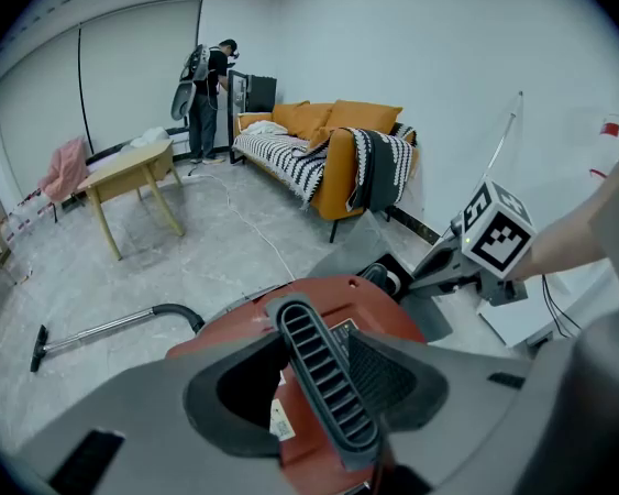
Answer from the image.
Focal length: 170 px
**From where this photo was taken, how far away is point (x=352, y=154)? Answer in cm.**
58.4 cm

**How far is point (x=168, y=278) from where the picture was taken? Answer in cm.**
62.5 cm

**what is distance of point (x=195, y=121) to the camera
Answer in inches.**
58.9 in

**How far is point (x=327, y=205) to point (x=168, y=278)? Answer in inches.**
31.5 in

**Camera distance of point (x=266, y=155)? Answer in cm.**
104.8 cm

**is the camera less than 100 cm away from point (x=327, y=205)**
Yes

